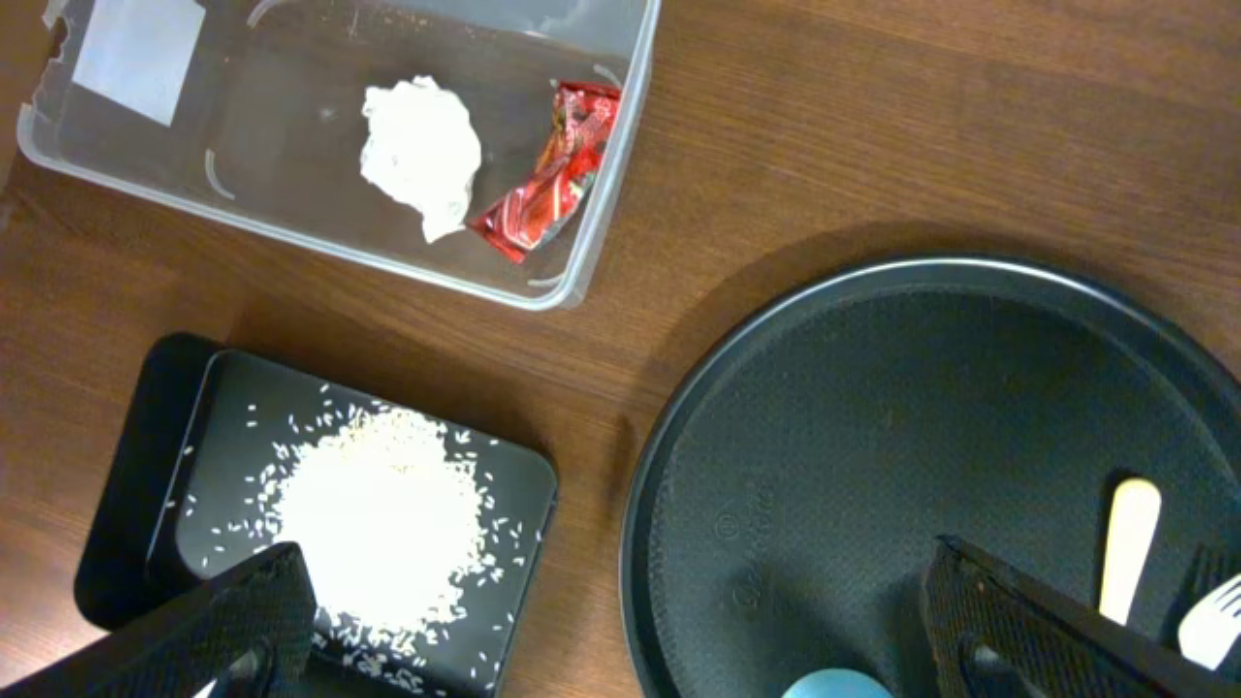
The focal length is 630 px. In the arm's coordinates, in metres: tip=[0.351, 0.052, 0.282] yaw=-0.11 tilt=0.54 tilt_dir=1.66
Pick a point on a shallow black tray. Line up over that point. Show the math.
Shallow black tray: pixel (941, 396)
Where the gripper would land: (675, 444)
Error right in the image ~ 0.153 m
Error up in the image ~ 0.030 m
Image right, in the arm's axes = (cos(yaw), sin(yaw)) = (cos(-0.11), sin(-0.11)) = (0.994, -0.110)
Image up, in the arm's axes = (-sin(yaw), cos(yaw)) = (0.110, 0.994)
Move = error right * image right + error up * image up = 0.153 * (0.994, -0.110) + 0.030 * (0.110, 0.994) = (0.155, 0.013) m
Target = tip + move = (0.351, 0.052) + (0.155, 0.013) = (0.506, 0.065) m
Length of the move = sqrt(0.155**2 + 0.013**2) = 0.156 m
Already lined up (within 0.02 m)? 0.156 >= 0.02, so no
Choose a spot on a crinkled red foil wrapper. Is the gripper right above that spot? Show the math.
Crinkled red foil wrapper: pixel (528, 216)
Where the gripper would land: (675, 444)
Error right in the image ~ -0.086 m
Error up in the image ~ 0.132 m
Image right, in the arm's axes = (cos(yaw), sin(yaw)) = (cos(-0.11), sin(-0.11)) = (0.994, -0.110)
Image up, in the arm's axes = (-sin(yaw), cos(yaw)) = (0.110, 0.994)
Move = error right * image right + error up * image up = -0.086 * (0.994, -0.110) + 0.132 * (0.110, 0.994) = (-0.071, 0.141) m
Target = tip + move = (0.351, 0.052) + (-0.071, 0.141) = (0.280, 0.193) m
Length of the move = sqrt((-0.071)**2 + 0.141**2) = 0.158 m
Lined up (within 0.02 m)? 0.158 >= 0.02, so no
